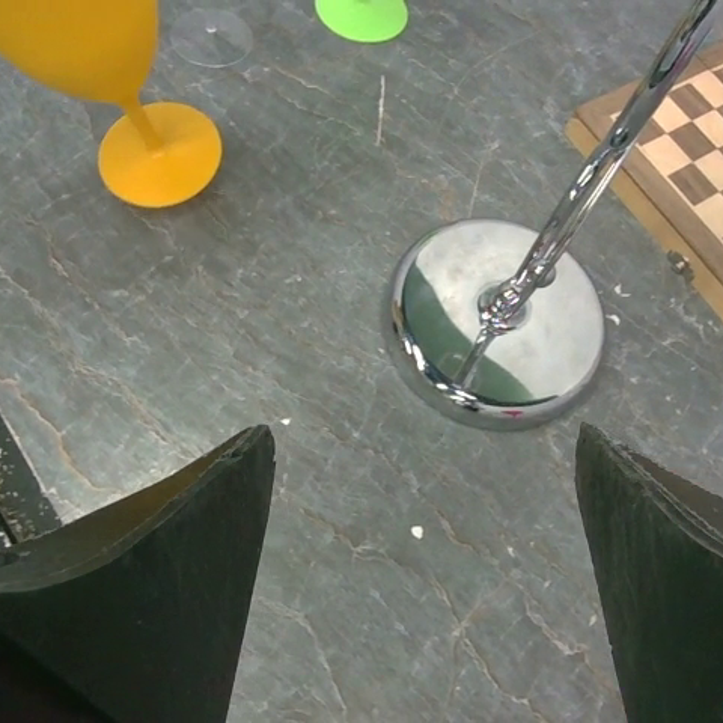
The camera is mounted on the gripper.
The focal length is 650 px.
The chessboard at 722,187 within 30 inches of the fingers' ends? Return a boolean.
true

